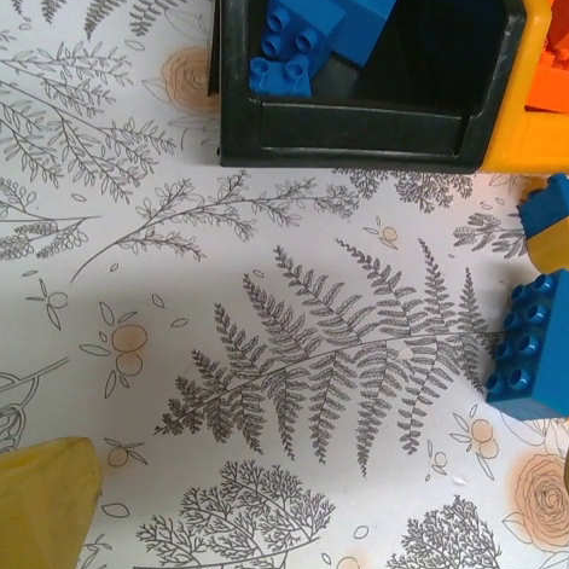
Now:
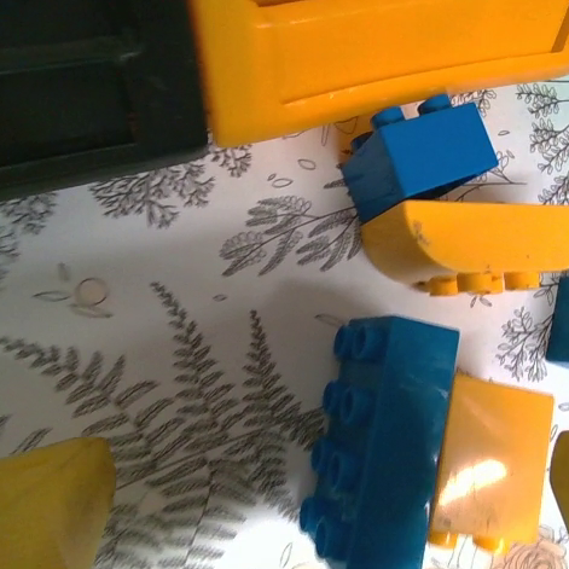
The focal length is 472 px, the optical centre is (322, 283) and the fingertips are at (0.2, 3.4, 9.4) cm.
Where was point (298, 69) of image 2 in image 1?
[530, 141]
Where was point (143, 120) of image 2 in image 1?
[464, 147]
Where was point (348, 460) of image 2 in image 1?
[534, 340]
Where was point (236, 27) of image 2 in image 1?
[515, 116]
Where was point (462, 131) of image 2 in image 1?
out of view
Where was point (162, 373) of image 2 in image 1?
[418, 286]
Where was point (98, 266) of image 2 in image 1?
[394, 222]
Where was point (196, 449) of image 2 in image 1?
[431, 332]
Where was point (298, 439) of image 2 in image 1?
[485, 346]
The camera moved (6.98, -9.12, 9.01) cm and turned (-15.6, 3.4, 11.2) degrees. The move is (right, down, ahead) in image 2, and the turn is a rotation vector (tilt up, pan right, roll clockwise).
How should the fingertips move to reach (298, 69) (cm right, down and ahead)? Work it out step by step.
In image 1: (530, 141)
Lens distortion: small
Corrected for the turn = (530, 141) rotated by (15.6, -3.4, -11.2) degrees = (476, -52)
Shift in x = 476 - 298 = 178 px
Pixels from centre = 476 - 322 = 154 px
Depth = (focal length * move right - pixels from centre * move ahead) / shift = (472 * 6.98 - 154 * 9.01) / 178 = (3294.56 - 1387.54) / 178 = 1907.02 / 178 = 10.7 cm
Right of the camera = (x - centre x) * depth / focal length = (298 - 322) * 10.7 / 472 = -0.5 cm
Down from the camera = (y - centre y) * depth / focal length = (69 - 283) * 10.7 / 472 = -4.9 cm
Offset = (right, down, depth) - fingertips = (-0.5, -4.9, 10.7) - (0.2, 3.4, 9.4) = (-0.7, -8.3, 1.3) cm
Between the fingers? no
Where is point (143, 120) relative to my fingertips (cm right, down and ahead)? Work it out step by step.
In image 1: (464, 147)
Lens distortion: small
Corrected for the turn = (464, 147) rotated by (15.6, -3.4, -11.2) degrees = (405, -31)
Shift in x = 405 - 143 = 262 px
Pixels from centre = 405 - 322 = 83 px
Depth = (focal length * move right - pixels from centre * move ahead) / shift = (472 * 6.98 - 83 * 9.01) / 262 = (3294.56 - 747.83) / 262 = 2546.73 / 262 = 9.7 cm
Right of the camera = (x - centre x) * depth / focal length = (143 - 322) * 9.7 / 472 = -3.7 cm
Down from the camera = (y - centre y) * depth / focal length = (120 - 283) * 9.7 / 472 = -3.3 cm
Offset = (right, down, depth) - fingertips = (-3.7, -3.3, 9.7) - (0.2, 3.4, 9.4) = (-3.9, -6.7, 0.3) cm
Between the fingers? no
